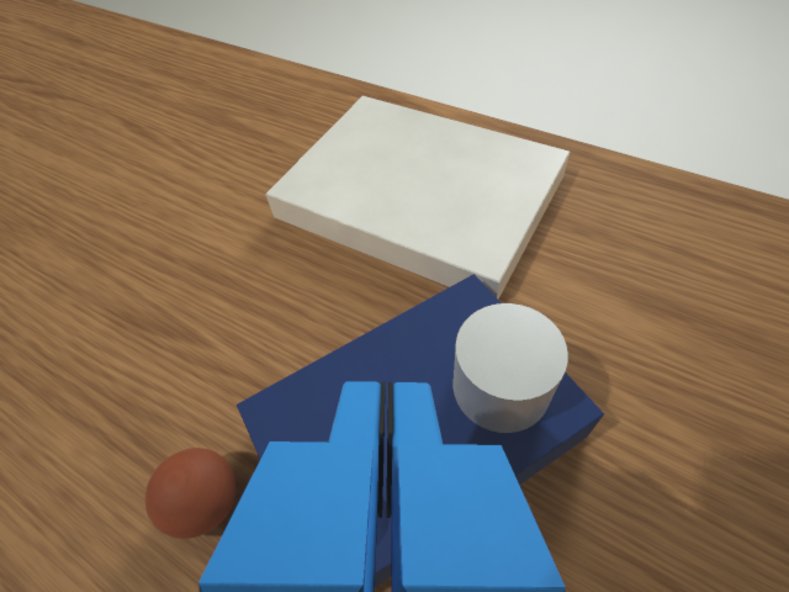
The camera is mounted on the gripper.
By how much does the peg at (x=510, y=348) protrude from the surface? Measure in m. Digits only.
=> 0.037
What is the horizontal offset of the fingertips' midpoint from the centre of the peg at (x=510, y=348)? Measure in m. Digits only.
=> 0.067
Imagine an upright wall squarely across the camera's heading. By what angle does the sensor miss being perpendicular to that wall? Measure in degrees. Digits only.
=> 36
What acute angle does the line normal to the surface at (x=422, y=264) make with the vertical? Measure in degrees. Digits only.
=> 90
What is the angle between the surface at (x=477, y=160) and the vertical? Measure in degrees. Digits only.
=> 90
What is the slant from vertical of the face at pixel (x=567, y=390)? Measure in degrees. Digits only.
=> 90
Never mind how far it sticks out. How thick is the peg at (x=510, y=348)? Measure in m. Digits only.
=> 0.047
